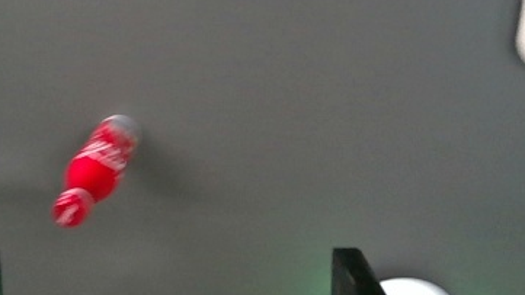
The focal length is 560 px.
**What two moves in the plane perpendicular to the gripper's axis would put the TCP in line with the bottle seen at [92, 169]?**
8.7 centimetres left; 8.6 centimetres down.

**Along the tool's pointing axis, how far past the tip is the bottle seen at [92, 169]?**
Approximately 34.9 centimetres.

